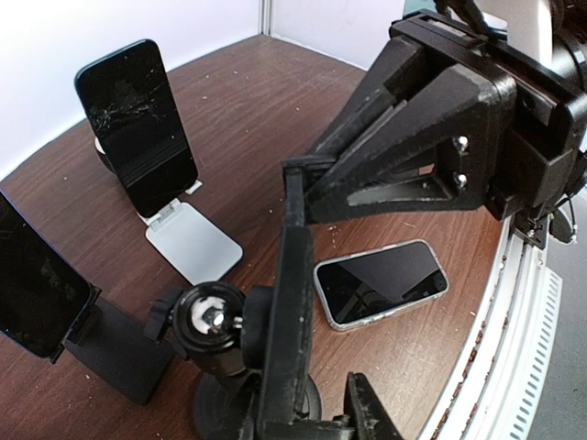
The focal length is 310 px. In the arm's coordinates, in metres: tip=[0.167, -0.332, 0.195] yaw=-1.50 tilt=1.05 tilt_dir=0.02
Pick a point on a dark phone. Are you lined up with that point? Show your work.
Dark phone: pixel (46, 295)
Where the gripper would land, going straight down: (304, 389)
Error right in the image ≈ -0.172 m
Error up in the image ≈ 0.043 m
Image right, in the arm's axes = (cos(yaw), sin(yaw)) = (cos(-1.50), sin(-1.50)) = (0.071, -0.997)
Image up, in the arm's axes = (-sin(yaw), cos(yaw)) = (0.997, 0.071)
Move = error right * image right + error up * image up = -0.172 * (0.071, -0.997) + 0.043 * (0.997, 0.071) = (0.031, 0.175) m
Target = tip + move = (0.167, -0.332) + (0.031, 0.175) = (0.198, -0.157) m
Length of the move = sqrt(0.031^2 + 0.175^2) = 0.178 m
Lined up (within 0.02 m)? 0.178 >= 0.02, so no
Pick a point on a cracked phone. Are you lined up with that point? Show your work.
Cracked phone: pixel (123, 89)
Where the gripper would land, going straight down: (304, 389)
Error right in the image ≈ -0.134 m
Error up in the image ≈ 0.179 m
Image right, in the arm's axes = (cos(yaw), sin(yaw)) = (cos(-1.50), sin(-1.50)) = (0.071, -0.997)
Image up, in the arm's axes = (-sin(yaw), cos(yaw)) = (0.997, 0.071)
Move = error right * image right + error up * image up = -0.134 * (0.071, -0.997) + 0.179 * (0.997, 0.071) = (0.169, 0.146) m
Target = tip + move = (0.167, -0.332) + (0.169, 0.146) = (0.336, -0.186) m
Length of the move = sqrt(0.169^2 + 0.146^2) = 0.223 m
Lined up (within 0.02 m)? 0.223 >= 0.02, so no
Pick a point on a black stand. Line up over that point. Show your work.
Black stand: pixel (108, 344)
Where the gripper would land, going straight down: (304, 389)
Error right in the image ≈ -0.179 m
Error up in the image ≈ 0.043 m
Image right, in the arm's axes = (cos(yaw), sin(yaw)) = (cos(-1.50), sin(-1.50)) = (0.071, -0.997)
Image up, in the arm's axes = (-sin(yaw), cos(yaw)) = (0.997, 0.071)
Move = error right * image right + error up * image up = -0.179 * (0.071, -0.997) + 0.043 * (0.997, 0.071) = (0.030, 0.182) m
Target = tip + move = (0.167, -0.332) + (0.030, 0.182) = (0.197, -0.150) m
Length of the move = sqrt(0.030^2 + 0.182^2) = 0.184 m
Lined up before the move (within 0.02 m)? 0.184 >= 0.02, so no
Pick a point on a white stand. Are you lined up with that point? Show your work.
White stand: pixel (190, 242)
Where the gripper would land, going straight down: (304, 389)
Error right in the image ≈ -0.111 m
Error up in the image ≈ 0.168 m
Image right, in the arm's axes = (cos(yaw), sin(yaw)) = (cos(-1.50), sin(-1.50)) = (0.071, -0.997)
Image up, in the arm's axes = (-sin(yaw), cos(yaw)) = (0.997, 0.071)
Move = error right * image right + error up * image up = -0.111 * (0.071, -0.997) + 0.168 * (0.997, 0.071) = (0.160, 0.123) m
Target = tip + move = (0.167, -0.332) + (0.160, 0.123) = (0.327, -0.209) m
Length of the move = sqrt(0.160^2 + 0.123^2) = 0.202 m
Lined up (within 0.02 m)? 0.202 >= 0.02, so no
